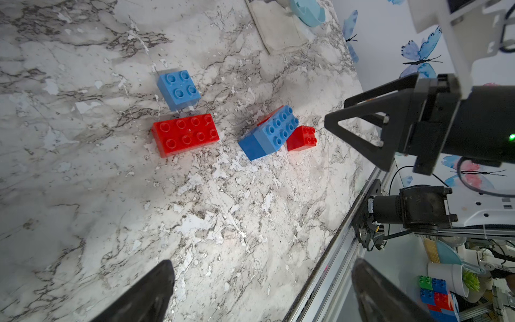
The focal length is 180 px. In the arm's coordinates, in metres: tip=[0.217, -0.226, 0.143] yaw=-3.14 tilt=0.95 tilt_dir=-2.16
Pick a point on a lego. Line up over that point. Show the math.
Lego: pixel (176, 85)
Where the gripper would land: (184, 241)
Error right in the picture ~ -0.033 m
Error up in the picture ~ 0.153 m
Picture right, in the arm's axes = (cos(yaw), sin(yaw)) = (cos(-3.14), sin(-3.14)) = (-1.000, -0.002)
Picture up, in the arm's axes = (-sin(yaw), cos(yaw)) = (0.002, -1.000)
Move = error right * picture right + error up * picture up = -0.033 * (-1.000, -0.002) + 0.153 * (0.002, -1.000) = (0.033, -0.153) m
Goal = tip + move = (0.217, -0.226) + (0.033, -0.153) = (0.250, -0.379) m
Distance to move = sqrt(0.033**2 + (-0.153)**2) = 0.157 m
Lined up before the move (within 0.02 m)? 0.157 >= 0.02, so no
